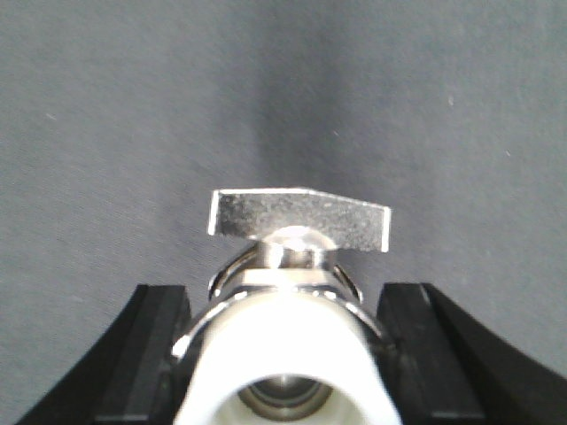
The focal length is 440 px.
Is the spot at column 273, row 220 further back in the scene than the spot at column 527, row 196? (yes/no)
no
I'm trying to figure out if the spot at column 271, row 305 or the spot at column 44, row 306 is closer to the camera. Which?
the spot at column 271, row 305
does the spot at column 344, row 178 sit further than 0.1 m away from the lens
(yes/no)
yes
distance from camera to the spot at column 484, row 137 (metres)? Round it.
approx. 0.28 m
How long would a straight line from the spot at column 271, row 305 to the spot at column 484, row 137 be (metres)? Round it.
approx. 0.23 m
